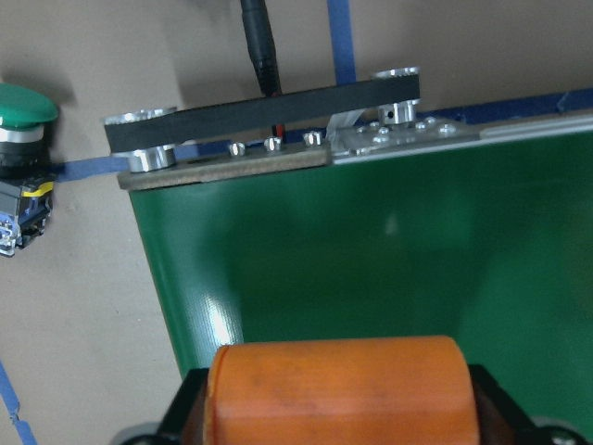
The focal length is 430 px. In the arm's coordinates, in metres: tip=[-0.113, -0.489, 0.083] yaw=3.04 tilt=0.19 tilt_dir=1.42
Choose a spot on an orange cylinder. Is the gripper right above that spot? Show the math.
Orange cylinder: pixel (373, 391)
Spot straight below the gripper: (329, 345)
Offset right in the picture ~ 0.011 m
Offset up in the picture ~ 0.018 m, after correcting for the viewing angle (in raw pixels, the point is below the landing spot)
Picture right, in the arm's axes = (cos(yaw), sin(yaw)) = (cos(3.04), sin(3.04)) = (-0.995, 0.101)
Picture up, in the arm's axes = (-sin(yaw), cos(yaw)) = (-0.101, -0.995)
Move = offset right * picture right + offset up * picture up = 0.011 * (-0.995, 0.101) + 0.018 * (-0.101, -0.995) = (-0.013, -0.017) m
Target = tip + move = (-0.113, -0.489) + (-0.013, -0.017) = (-0.126, -0.506) m
Length of the move = sqrt((-0.013)**2 + (-0.017)**2) = 0.021 m
Lined up (within 0.02 m)? 0.021 >= 0.02, so no
